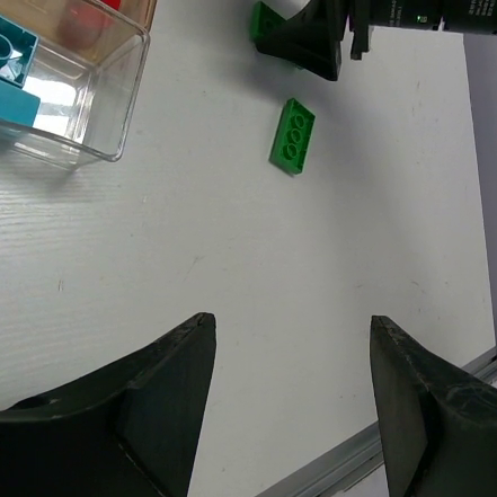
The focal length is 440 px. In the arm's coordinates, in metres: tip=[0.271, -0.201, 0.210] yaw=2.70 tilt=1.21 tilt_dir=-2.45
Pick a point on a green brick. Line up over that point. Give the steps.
Green brick: at (294, 132)
Spot straight below the gripper: (75, 327)
Offset right in the picture ≈ 0.179 m
Offset up in the picture ≈ 0.186 m
Picture right, in the arm's axes = (cos(yaw), sin(yaw)) = (cos(2.70), sin(2.70)) = (-0.904, 0.427)
Picture up, in the arm's axes = (-sin(yaw), cos(yaw)) = (-0.427, -0.904)
Move = offset right * picture right + offset up * picture up = 0.179 * (-0.904, 0.427) + 0.186 * (-0.427, -0.904) = (-0.241, -0.092) m
Goal = tip + move = (0.271, -0.201) + (-0.241, -0.092) = (0.030, -0.293) m
Distance to move = sqrt((-0.241)^2 + (-0.092)^2) = 0.258 m
Lined up to begin with (within 0.02 m)? 0.258 >= 0.02, so no
